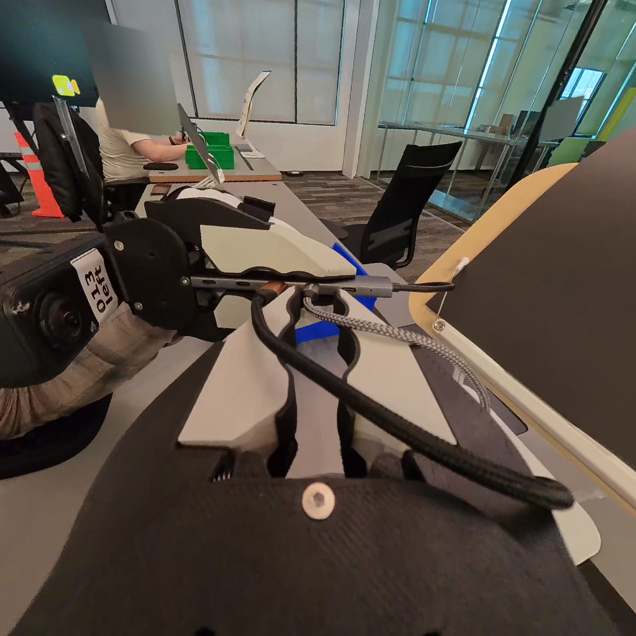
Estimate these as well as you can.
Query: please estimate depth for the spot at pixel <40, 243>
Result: ~230.2 centimetres
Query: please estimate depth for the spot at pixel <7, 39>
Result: ~217.8 centimetres
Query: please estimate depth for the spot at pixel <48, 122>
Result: ~148.7 centimetres
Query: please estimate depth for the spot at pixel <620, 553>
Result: ~28.4 centimetres
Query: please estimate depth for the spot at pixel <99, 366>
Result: ~28.2 centimetres
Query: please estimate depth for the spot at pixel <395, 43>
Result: ~415.5 centimetres
